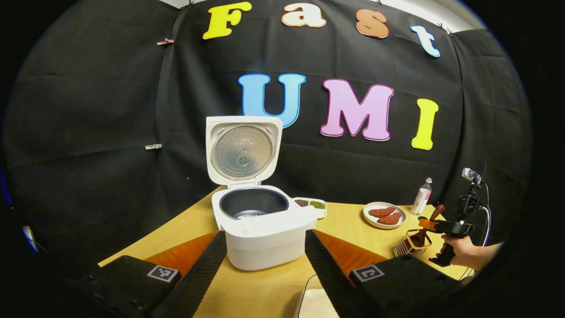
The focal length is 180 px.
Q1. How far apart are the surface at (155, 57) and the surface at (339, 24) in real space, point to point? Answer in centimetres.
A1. 105.2

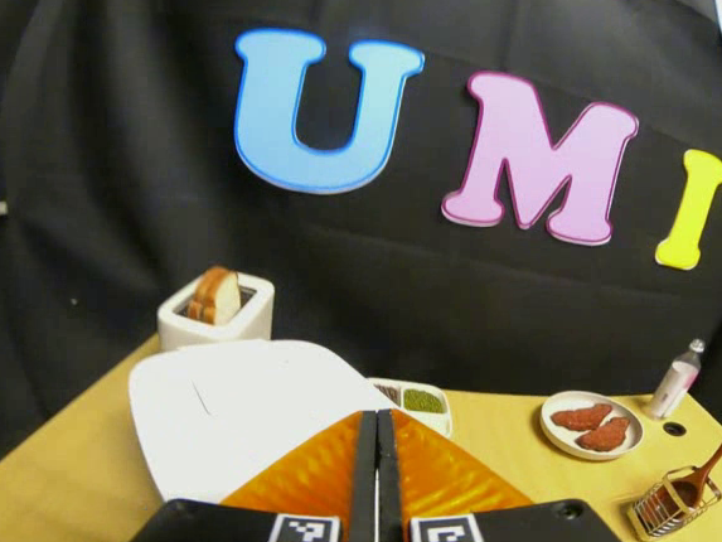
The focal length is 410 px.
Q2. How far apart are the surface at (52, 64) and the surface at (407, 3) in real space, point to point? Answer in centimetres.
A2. 73.0

